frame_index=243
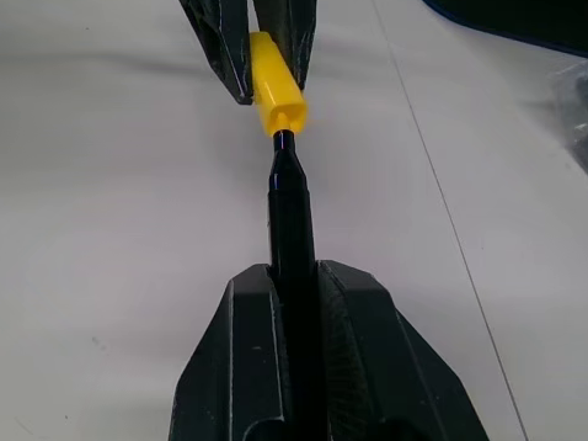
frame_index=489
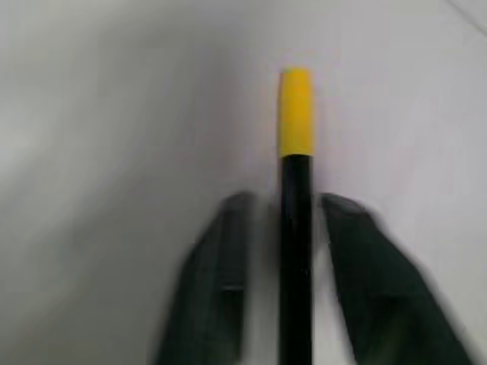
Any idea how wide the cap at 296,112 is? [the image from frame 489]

Roughly 0.013 meters.

